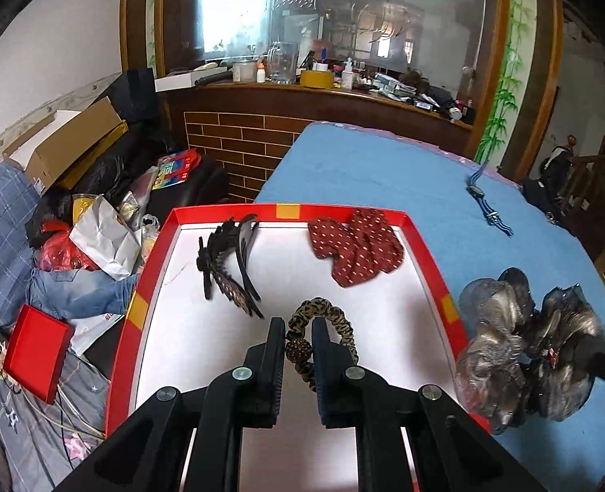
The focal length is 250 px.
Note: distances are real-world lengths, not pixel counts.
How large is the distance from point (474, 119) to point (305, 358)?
0.91m

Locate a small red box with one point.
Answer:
(38, 354)

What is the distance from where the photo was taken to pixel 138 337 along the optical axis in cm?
15.4

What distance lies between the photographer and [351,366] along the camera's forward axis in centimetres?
8.2

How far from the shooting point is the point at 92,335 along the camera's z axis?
0.45 metres

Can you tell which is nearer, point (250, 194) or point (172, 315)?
point (172, 315)

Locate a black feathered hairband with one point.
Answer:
(228, 265)

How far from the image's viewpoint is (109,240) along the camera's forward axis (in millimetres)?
516

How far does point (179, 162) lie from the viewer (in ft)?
2.69

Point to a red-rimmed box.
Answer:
(418, 237)

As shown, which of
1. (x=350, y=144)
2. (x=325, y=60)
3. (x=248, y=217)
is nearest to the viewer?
(x=248, y=217)

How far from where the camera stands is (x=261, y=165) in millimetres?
909

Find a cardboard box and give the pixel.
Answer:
[66,144]

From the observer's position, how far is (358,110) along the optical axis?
2.229 feet

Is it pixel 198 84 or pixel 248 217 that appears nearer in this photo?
pixel 248 217

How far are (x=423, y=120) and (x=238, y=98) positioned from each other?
623mm

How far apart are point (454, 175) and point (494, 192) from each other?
122 millimetres

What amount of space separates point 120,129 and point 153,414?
3.113ft

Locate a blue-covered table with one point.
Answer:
(382, 172)

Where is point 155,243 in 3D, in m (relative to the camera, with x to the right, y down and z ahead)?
(-0.138, -0.004, 0.205)

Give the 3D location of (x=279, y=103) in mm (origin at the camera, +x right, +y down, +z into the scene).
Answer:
(-73, -470, 720)

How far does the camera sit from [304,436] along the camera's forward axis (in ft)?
0.42

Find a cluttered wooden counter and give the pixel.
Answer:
[340,95]
